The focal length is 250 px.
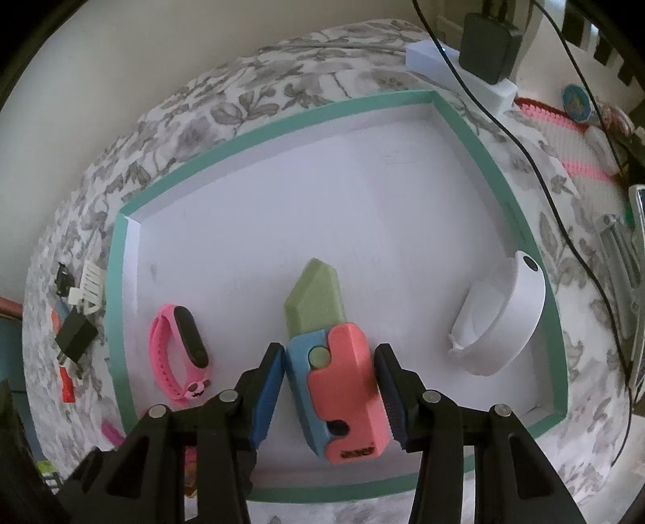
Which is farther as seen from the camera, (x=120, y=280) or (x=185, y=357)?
(x=120, y=280)

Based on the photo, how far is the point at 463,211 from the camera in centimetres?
13.5

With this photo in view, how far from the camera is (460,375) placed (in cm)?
11.7

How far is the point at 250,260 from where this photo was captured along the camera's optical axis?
0.155m

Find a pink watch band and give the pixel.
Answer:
[177,347]

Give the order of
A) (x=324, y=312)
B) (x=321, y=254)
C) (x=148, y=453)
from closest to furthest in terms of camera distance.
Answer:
(x=148, y=453)
(x=324, y=312)
(x=321, y=254)

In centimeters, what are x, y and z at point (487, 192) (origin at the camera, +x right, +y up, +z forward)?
(10.2, 5.9, 12.6)

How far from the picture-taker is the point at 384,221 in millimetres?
144

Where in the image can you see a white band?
[500, 327]

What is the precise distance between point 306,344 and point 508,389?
12.1 cm

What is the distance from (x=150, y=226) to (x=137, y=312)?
8.1 centimetres

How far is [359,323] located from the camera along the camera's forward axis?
0.439ft

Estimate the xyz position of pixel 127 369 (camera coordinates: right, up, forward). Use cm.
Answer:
(-16.2, -6.9, 14.5)

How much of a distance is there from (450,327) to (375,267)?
5.4cm

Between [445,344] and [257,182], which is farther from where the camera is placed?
[257,182]

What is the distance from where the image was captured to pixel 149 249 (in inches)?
7.04

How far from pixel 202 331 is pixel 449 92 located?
293 mm

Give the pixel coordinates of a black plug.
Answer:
(480, 53)

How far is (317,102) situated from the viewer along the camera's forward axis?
18.2 cm

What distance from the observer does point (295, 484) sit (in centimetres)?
11.7
